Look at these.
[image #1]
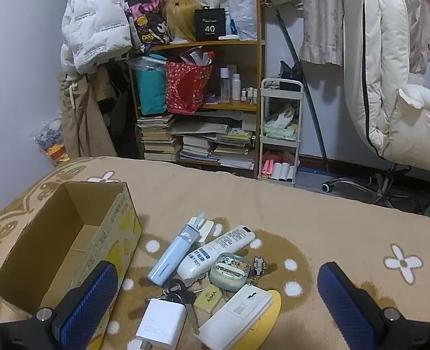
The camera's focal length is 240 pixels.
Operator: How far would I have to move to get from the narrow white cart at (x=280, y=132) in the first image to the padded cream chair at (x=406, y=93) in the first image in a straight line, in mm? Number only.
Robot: 648
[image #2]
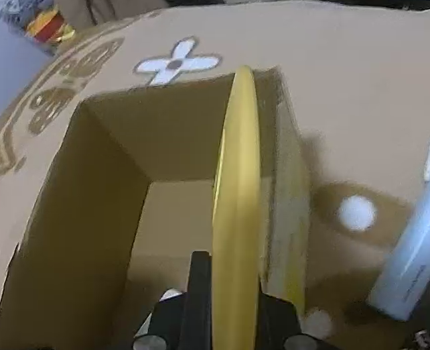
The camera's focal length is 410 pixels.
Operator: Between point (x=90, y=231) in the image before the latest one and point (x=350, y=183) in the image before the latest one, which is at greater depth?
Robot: point (x=350, y=183) in the image before the latest one
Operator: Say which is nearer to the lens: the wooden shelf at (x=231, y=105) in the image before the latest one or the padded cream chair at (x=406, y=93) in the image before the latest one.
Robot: padded cream chair
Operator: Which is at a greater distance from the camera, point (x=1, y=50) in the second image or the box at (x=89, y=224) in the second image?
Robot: point (x=1, y=50) in the second image
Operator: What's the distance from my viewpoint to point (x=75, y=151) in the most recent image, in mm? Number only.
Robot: 265
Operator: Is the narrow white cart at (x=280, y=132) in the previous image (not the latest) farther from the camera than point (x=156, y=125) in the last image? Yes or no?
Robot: yes
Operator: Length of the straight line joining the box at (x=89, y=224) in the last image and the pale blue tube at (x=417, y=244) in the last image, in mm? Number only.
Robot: 213
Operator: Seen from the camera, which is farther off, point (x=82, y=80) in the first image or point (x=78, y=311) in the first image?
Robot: point (x=82, y=80) in the first image
